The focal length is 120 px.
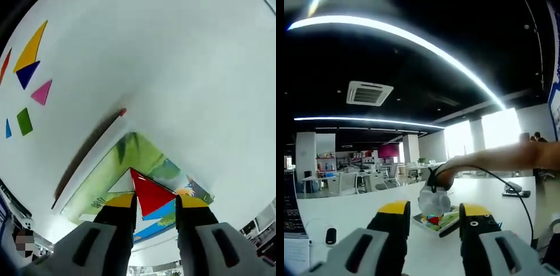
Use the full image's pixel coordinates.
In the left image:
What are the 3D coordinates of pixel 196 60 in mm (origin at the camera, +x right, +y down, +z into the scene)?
(53, -75, 89)

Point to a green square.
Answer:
[24, 122]

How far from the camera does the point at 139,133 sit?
0.319ft

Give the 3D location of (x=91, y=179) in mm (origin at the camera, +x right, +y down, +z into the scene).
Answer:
(-48, 41, 112)

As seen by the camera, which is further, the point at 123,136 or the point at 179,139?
the point at 179,139

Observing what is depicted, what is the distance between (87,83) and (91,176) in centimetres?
8.9

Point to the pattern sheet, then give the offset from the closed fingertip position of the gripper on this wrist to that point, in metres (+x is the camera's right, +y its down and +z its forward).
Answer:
(143, 161), offset (-0.025, -0.035, -0.017)

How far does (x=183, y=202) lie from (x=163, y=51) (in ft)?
0.429

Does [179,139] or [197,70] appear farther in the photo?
[179,139]

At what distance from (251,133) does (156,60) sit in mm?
162

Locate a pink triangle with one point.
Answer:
(42, 92)

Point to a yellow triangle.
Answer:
(32, 48)

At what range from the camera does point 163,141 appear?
0.121 metres

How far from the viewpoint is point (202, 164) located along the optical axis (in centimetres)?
13.5

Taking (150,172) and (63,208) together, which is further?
(63,208)

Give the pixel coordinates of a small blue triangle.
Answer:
(8, 129)

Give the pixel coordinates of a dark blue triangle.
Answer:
[27, 74]

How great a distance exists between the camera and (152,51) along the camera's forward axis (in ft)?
0.286

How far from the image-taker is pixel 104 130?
116 mm

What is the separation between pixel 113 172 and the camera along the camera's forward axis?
0.110 metres

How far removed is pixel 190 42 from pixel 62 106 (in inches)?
5.57

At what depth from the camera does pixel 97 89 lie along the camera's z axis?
101 millimetres

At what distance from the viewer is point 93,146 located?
9.8cm
